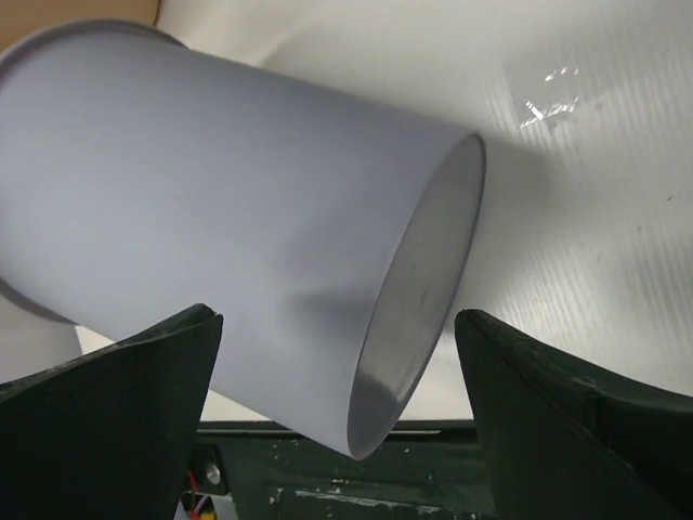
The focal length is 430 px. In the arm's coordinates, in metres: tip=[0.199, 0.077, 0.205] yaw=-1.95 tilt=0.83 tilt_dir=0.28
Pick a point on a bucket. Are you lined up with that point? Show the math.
Bucket: pixel (174, 178)
Going straight down, the gripper lands at: (364, 295)
Gap right in the picture ~ -0.094 m
Gap up in the picture ~ 0.041 m
Picture right, in the arm's axes = (cos(yaw), sin(yaw)) = (cos(-1.95), sin(-1.95)) = (-0.370, -0.929)
Picture up, in the arm's axes = (-sin(yaw), cos(yaw)) = (0.929, -0.370)
Move = gap right * picture right + gap up * picture up = -0.094 * (-0.370, -0.929) + 0.041 * (0.929, -0.370) = (0.073, 0.072) m
Target = tip + move = (0.199, 0.077) + (0.073, 0.072) = (0.272, 0.149) m
Length of the move = sqrt(0.073**2 + 0.072**2) = 0.103 m
Lined up (within 0.02 m)? 0.103 >= 0.02, so no
